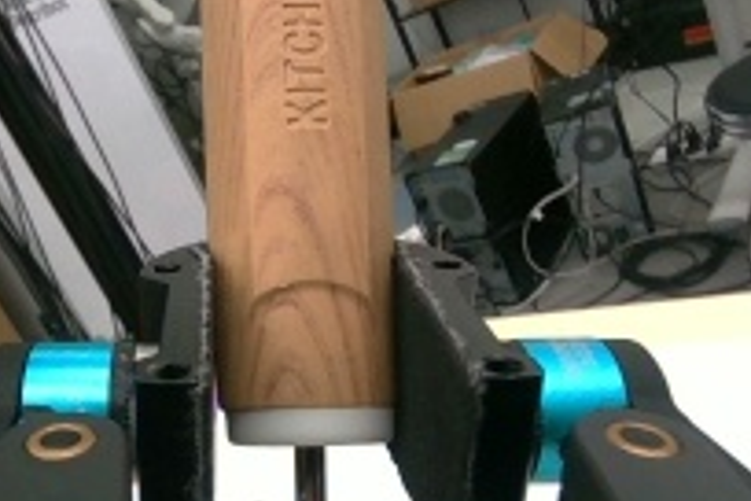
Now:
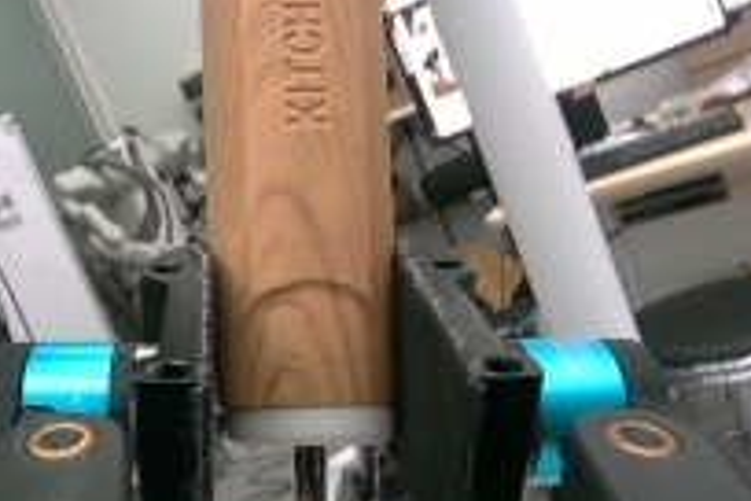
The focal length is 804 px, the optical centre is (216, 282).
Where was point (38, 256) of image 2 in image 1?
[88, 43]
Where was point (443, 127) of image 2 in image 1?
out of view
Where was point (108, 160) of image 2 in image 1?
out of view
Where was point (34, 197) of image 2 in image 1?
out of view
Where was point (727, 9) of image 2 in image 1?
out of view
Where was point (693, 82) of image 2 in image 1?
out of view
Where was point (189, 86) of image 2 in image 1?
out of view
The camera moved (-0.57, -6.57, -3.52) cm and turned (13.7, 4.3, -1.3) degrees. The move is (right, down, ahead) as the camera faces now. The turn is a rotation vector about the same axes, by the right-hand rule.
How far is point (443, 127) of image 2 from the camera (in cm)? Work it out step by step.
Match in image 1: out of view, so can't triangulate
Depth by eye ≈ 187.7 cm
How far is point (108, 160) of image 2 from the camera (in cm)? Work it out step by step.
Match in image 1: out of view, so can't triangulate
Depth by eye ≈ 305.9 cm
